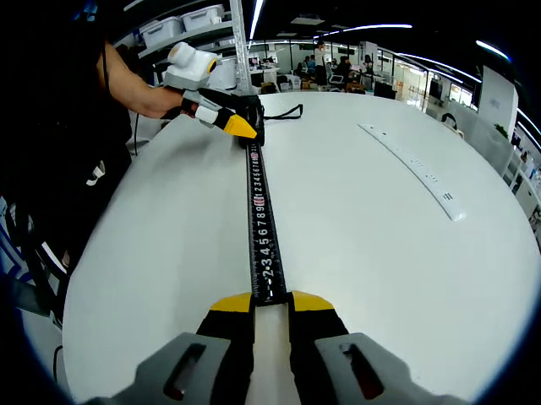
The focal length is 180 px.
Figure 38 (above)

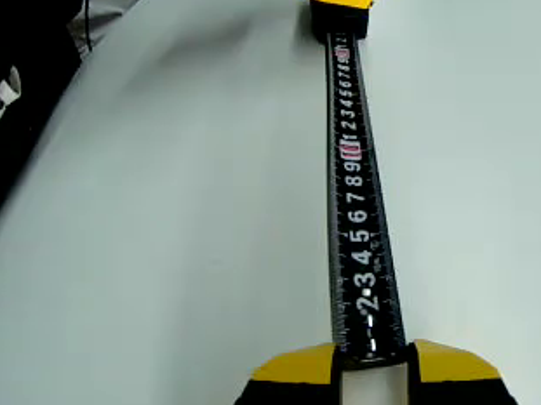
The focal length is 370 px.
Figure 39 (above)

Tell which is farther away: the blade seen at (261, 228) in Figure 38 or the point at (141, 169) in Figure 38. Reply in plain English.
From the camera's viewpoint, the farther of the blade seen at (261, 228) in Figure 38 and the point at (141, 169) in Figure 38 is the point at (141, 169) in Figure 38.
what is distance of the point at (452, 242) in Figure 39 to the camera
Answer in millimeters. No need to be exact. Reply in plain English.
The estimated depth of the point at (452, 242) in Figure 39 from the camera is 142 millimeters.
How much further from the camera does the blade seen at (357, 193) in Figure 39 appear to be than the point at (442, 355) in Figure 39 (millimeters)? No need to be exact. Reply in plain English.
Behind the point at (442, 355) in Figure 39, at a greater camera distance, sits the blade seen at (357, 193) in Figure 39, by 73 millimeters.
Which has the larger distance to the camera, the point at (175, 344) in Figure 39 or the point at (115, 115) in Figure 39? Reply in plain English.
Ranking the point at (175, 344) in Figure 39 and the point at (115, 115) in Figure 39 by depth, the farther comes out as the point at (115, 115) in Figure 39.
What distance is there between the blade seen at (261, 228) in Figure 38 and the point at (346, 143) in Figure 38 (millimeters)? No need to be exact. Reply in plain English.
Going straight from the blade seen at (261, 228) in Figure 38 to the point at (346, 143) in Figure 38 covers 225 millimeters.
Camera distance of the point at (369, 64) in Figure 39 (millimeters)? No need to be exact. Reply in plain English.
The point at (369, 64) in Figure 39 sits 232 millimeters from the camera.
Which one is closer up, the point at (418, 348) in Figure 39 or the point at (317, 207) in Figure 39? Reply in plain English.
Of the point at (418, 348) in Figure 39 and the point at (317, 207) in Figure 39, nearest the camera position is the point at (418, 348) in Figure 39.
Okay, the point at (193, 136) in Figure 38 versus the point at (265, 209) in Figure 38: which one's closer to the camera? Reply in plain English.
Checking the point at (193, 136) in Figure 38 against the point at (265, 209) in Figure 38, the one with less depth is the point at (265, 209) in Figure 38.
